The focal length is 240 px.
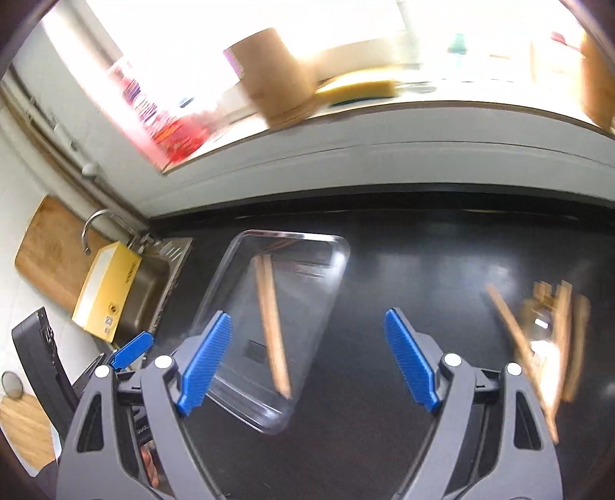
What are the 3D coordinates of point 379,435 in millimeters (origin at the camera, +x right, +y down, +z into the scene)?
(81, 210, 202)

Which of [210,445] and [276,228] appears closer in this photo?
[210,445]

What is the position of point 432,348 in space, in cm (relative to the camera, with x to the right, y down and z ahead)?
(4.9, 3.8, 7.9)

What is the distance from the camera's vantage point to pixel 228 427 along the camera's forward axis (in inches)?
10.56

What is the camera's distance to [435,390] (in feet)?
0.197

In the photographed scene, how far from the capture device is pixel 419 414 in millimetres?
198

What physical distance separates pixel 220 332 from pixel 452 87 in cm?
34.0

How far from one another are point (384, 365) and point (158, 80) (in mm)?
566

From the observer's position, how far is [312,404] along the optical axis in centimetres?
25.3

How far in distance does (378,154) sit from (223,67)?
30.3cm

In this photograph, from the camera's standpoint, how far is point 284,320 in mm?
330

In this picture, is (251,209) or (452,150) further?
(251,209)

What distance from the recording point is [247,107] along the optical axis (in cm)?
35.9

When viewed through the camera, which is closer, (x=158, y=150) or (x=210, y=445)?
(x=210, y=445)

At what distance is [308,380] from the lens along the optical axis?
272 millimetres

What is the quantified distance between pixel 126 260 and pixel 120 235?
0.322 metres

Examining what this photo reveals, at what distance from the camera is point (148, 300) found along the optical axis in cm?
50.9

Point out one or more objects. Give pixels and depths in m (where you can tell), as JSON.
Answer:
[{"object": "utensil", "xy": [270, 327], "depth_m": 0.328}, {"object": "wooden board", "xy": [50, 254]}, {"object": "red packet", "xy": [153, 111], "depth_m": 0.315}, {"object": "brown cup", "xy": [273, 77], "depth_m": 0.222}, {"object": "sponge", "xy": [361, 88], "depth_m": 0.229}, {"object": "tray", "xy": [338, 246], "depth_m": 0.310}]
